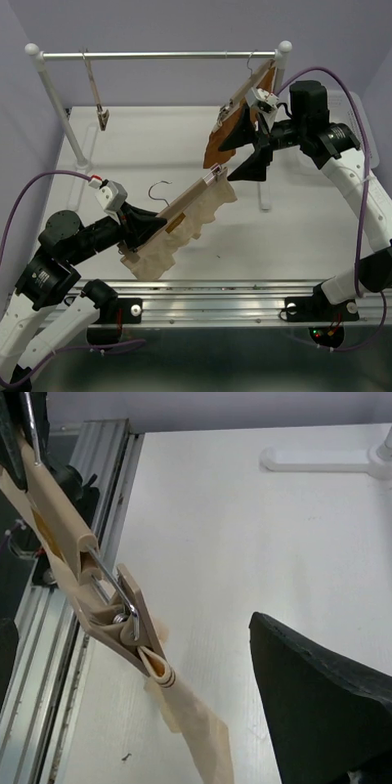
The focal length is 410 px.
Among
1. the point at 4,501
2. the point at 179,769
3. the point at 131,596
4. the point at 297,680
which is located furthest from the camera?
the point at 4,501

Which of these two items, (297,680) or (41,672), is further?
(41,672)

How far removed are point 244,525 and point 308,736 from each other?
540 millimetres

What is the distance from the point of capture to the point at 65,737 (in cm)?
48.0

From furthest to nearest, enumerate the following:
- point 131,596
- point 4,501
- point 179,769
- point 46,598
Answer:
point 4,501 → point 46,598 → point 179,769 → point 131,596

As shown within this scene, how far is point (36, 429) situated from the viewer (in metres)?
0.26

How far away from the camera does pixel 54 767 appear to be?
464 millimetres

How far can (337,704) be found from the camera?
3.40 inches

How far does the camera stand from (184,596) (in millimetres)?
568

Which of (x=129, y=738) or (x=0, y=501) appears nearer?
(x=129, y=738)

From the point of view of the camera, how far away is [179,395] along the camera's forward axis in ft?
2.41

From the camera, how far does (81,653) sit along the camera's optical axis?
0.54m

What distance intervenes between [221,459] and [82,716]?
0.47 metres

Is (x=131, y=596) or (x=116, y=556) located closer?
(x=131, y=596)

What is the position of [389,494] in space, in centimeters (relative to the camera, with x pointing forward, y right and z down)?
(63.1, 28.5, -13.9)

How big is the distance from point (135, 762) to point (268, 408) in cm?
63.3

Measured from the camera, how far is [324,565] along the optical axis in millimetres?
579

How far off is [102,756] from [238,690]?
0.18 meters

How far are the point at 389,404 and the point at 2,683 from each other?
2.613 feet

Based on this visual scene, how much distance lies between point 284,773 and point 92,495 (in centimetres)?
62.2

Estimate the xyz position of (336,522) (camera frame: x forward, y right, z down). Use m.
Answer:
(0.613, 0.202, -0.096)

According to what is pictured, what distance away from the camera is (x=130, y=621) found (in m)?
0.16

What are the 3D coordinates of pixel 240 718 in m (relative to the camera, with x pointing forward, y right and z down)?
(0.482, 0.051, 0.150)
